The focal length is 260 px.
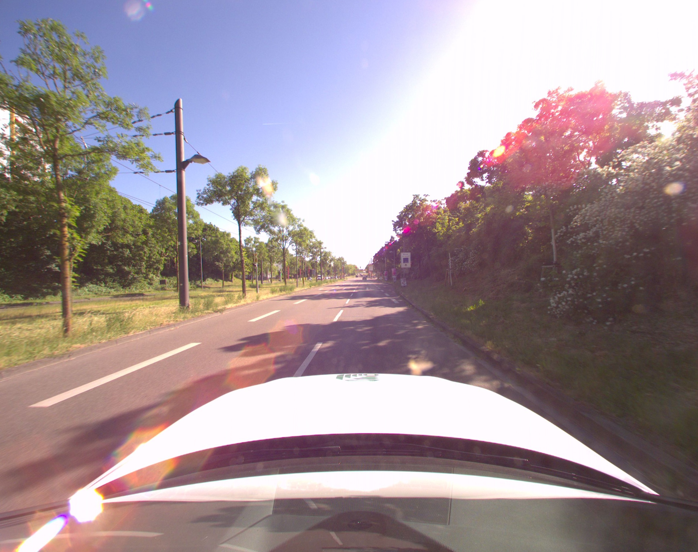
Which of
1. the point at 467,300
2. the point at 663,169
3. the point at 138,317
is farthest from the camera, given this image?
the point at 467,300

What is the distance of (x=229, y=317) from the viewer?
10.0 m

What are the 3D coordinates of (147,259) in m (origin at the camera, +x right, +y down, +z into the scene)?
(-29.49, -2.13, 37.37)

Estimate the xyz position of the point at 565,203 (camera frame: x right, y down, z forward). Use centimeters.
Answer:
(805, -267, 993)

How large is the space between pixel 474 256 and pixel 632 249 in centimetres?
1235

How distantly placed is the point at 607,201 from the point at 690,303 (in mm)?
2431

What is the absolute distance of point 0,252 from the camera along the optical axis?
26.4m

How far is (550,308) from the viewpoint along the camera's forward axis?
636cm

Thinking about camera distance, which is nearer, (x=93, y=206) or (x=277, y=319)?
(x=277, y=319)

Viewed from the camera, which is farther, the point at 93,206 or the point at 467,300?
the point at 93,206

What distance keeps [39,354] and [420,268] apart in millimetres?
38225

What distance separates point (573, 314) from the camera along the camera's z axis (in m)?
6.25

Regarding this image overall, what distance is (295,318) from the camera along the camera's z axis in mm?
9575

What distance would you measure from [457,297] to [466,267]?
27.0 ft

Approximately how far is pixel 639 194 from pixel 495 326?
156 inches

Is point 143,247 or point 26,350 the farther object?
point 143,247

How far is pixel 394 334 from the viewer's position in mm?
6849

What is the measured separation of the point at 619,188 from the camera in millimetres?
5465

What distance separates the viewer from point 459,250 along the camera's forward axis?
2127 centimetres

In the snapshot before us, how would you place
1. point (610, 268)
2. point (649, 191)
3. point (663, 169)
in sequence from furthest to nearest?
point (610, 268) > point (649, 191) > point (663, 169)

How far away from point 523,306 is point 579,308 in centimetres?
183

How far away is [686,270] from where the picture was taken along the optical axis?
5.51m

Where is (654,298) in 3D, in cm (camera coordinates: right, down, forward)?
(660, 53, 573)
